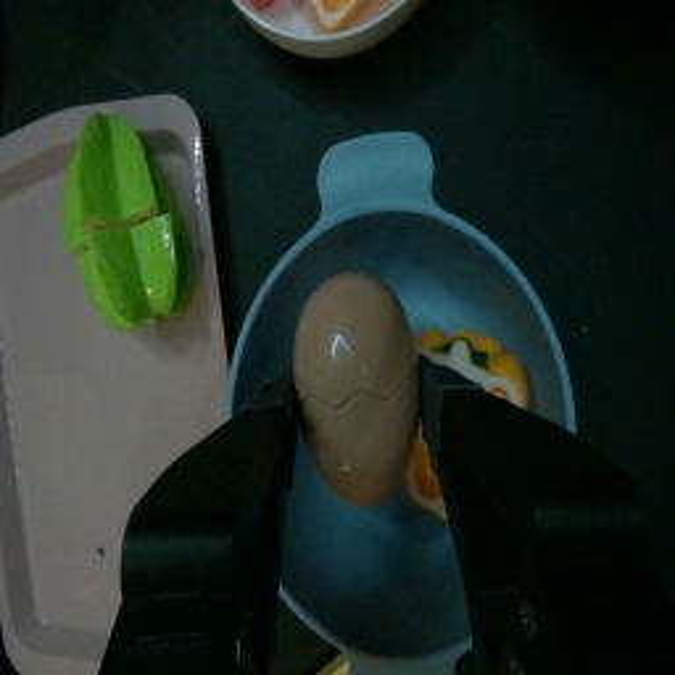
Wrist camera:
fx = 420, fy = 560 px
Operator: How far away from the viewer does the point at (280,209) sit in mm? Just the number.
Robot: 200
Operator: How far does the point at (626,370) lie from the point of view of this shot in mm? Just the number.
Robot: 172
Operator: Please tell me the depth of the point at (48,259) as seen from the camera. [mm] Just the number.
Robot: 227
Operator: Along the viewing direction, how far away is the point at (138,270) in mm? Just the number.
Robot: 181
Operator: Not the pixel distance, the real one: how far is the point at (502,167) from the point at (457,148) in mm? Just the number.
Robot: 20
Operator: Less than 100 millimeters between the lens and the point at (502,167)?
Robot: no
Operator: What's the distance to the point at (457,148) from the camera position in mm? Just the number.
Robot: 183
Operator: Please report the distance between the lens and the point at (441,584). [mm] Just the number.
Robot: 165
